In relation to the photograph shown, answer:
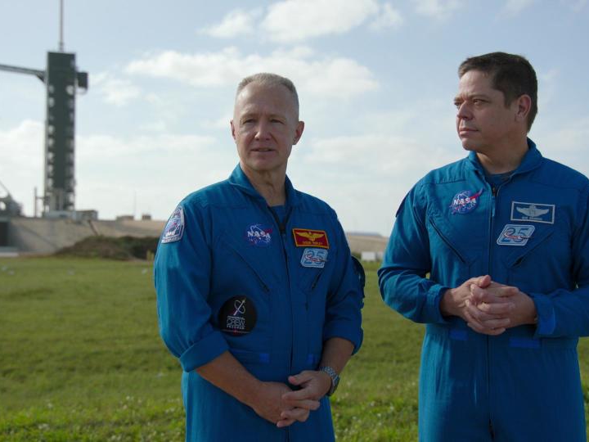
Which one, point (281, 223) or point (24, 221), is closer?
point (281, 223)

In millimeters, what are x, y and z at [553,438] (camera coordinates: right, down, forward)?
(1148, 963, 2713)

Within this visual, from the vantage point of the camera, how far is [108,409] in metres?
6.20

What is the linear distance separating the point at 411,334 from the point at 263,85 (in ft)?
33.6

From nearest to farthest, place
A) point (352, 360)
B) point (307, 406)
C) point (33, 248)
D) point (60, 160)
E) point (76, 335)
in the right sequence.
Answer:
point (307, 406) < point (352, 360) < point (76, 335) < point (33, 248) < point (60, 160)

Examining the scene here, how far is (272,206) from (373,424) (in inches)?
127

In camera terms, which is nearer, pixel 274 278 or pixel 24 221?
pixel 274 278

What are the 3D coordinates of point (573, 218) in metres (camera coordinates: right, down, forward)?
(1.30, -0.01, 2.85)

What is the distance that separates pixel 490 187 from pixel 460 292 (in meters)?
0.59

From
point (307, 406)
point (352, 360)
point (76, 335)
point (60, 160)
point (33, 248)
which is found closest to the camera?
point (307, 406)

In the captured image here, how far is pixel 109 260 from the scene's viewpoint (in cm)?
3689

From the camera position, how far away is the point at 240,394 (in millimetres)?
2537

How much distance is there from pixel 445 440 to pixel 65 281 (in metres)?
21.3

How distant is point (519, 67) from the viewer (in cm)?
297

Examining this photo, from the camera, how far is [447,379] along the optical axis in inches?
114

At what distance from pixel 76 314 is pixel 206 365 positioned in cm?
1322

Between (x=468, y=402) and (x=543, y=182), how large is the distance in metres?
1.10

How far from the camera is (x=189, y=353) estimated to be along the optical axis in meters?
2.49

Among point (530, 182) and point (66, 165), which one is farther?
point (66, 165)

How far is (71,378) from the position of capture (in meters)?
9.31

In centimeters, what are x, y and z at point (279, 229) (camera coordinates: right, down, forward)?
(-7, 4, 285)

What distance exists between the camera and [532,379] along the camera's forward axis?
9.01ft

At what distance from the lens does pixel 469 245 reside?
2.93m
